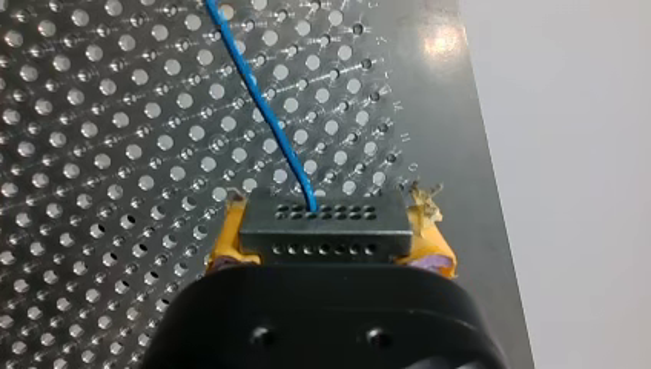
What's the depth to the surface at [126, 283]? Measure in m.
0.304 m

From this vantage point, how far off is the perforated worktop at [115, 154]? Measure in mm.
283 mm

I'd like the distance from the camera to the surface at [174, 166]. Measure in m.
0.286 m

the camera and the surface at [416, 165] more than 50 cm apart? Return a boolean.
false

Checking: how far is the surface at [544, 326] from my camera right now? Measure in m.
0.333 m

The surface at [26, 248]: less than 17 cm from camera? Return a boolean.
false

